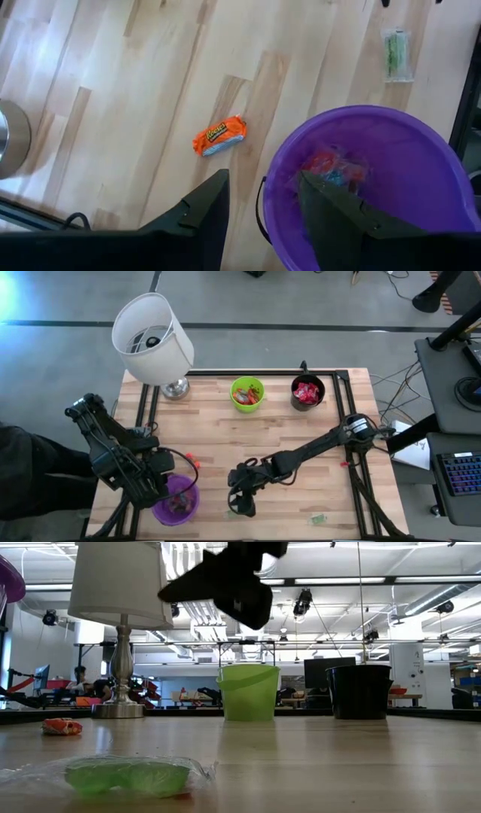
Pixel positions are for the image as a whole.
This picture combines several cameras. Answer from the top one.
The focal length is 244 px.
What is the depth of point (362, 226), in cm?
6.1
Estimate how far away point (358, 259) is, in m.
0.061
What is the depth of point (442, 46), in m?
0.327
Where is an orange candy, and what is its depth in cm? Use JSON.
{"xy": [220, 136], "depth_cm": 33.8}
